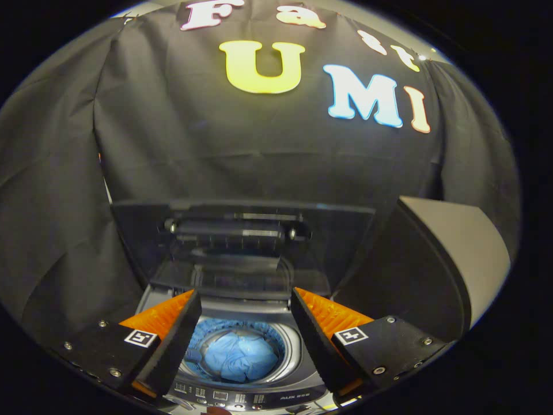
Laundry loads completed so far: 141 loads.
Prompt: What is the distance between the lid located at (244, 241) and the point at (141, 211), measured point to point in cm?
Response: 14.7

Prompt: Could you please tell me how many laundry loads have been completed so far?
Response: So far, 141 loads of laundry have been completed.

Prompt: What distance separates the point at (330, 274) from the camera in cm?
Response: 28.9

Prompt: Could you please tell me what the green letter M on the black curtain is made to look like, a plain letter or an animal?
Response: The letter M is blue rather than green, and it looks like a plain letter.

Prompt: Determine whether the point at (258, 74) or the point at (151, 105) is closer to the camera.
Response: point at (151, 105)

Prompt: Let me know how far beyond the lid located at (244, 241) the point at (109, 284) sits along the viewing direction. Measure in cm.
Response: 22.7

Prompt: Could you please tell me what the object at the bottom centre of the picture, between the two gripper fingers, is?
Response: A top-loading washing machine.

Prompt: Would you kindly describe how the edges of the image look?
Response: The image has a wide fisheye view with dark, rounded edges.

